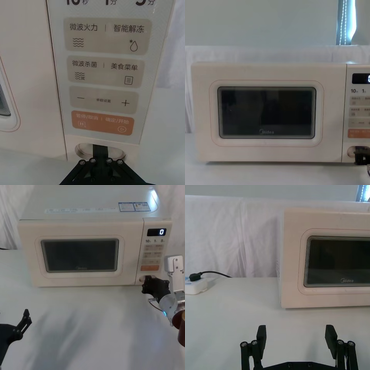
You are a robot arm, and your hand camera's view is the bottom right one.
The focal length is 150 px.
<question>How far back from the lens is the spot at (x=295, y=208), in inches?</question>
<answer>11.9in</answer>
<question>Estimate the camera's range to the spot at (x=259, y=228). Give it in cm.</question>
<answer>62.6cm</answer>
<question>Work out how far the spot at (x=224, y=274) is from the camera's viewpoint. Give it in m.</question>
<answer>0.680m</answer>
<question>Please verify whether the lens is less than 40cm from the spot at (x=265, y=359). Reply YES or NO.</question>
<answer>YES</answer>
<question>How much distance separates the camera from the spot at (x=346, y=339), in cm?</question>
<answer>30.3cm</answer>
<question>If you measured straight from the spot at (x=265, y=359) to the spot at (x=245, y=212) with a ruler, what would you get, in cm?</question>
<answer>53.3cm</answer>
